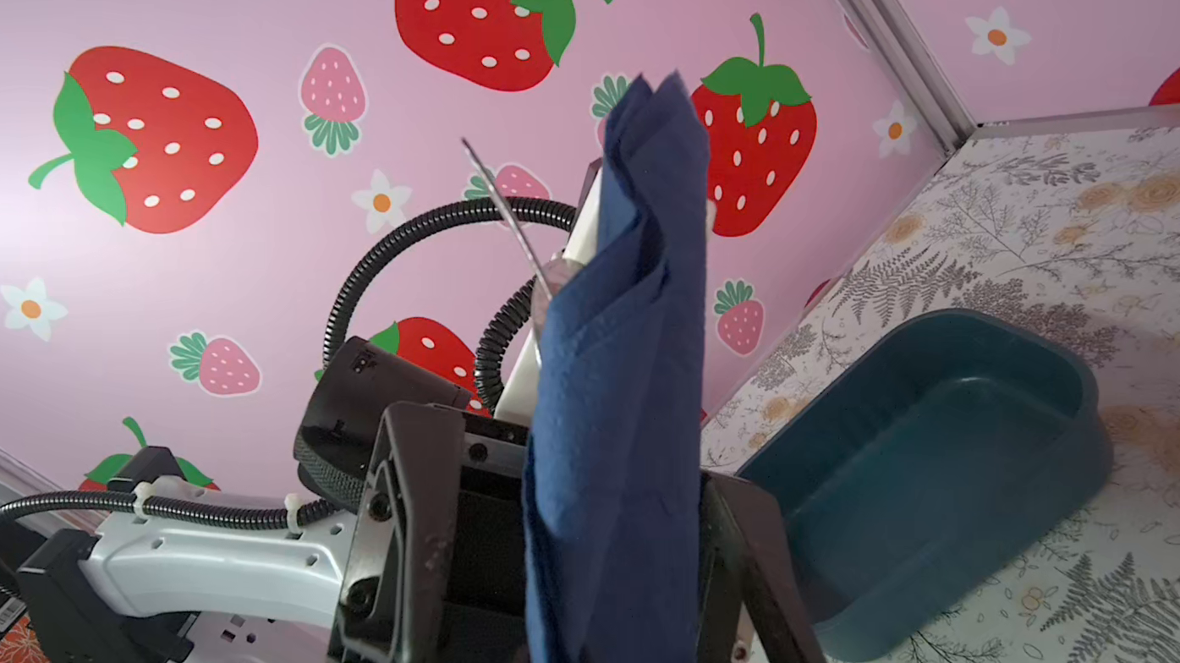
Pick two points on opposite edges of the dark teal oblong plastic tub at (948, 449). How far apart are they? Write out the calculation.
Physical size ≈ 16.6 cm
Opposite edges: (849, 368), (1000, 565)
Size in the image = √((1000 - 849)² + (565 - 368)²) = 248 px
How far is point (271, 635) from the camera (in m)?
0.401
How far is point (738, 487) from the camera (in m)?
0.159
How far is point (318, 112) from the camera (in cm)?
60.2
